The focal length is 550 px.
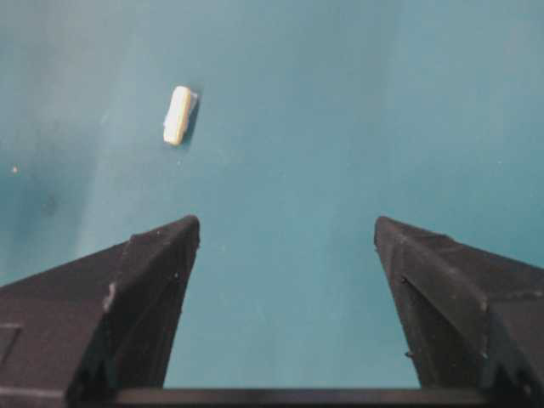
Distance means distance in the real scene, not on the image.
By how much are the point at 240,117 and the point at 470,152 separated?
100 millimetres

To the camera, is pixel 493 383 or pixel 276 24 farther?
pixel 276 24

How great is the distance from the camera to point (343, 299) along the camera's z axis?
0.232 m

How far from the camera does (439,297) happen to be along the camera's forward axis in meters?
0.109

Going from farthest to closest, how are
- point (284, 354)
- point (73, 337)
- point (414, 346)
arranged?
1. point (284, 354)
2. point (414, 346)
3. point (73, 337)

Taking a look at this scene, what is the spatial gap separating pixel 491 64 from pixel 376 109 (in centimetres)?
5.5

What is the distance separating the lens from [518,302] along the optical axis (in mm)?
88

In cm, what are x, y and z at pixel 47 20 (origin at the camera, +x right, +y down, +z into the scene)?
(-9.6, -8.3, 23.9)

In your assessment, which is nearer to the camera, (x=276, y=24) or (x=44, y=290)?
(x=44, y=290)

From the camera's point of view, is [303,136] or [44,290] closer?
[44,290]

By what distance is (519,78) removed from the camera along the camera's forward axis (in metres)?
0.240

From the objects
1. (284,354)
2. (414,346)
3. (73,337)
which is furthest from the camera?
(284,354)

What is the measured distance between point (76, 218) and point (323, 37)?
0.131 m

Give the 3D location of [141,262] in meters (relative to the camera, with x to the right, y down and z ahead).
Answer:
(-0.026, 0.010, 0.113)

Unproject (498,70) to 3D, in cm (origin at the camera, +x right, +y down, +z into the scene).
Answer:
(10.0, -6.1, 24.0)

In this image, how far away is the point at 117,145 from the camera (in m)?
0.236

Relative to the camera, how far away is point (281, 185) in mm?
236

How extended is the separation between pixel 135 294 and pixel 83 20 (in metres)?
0.175

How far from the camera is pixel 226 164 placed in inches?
9.29

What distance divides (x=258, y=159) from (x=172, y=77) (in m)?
0.051

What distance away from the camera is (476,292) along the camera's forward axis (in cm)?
9.3

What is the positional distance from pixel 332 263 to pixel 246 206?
4.4cm

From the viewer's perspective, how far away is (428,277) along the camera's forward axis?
11.4 cm
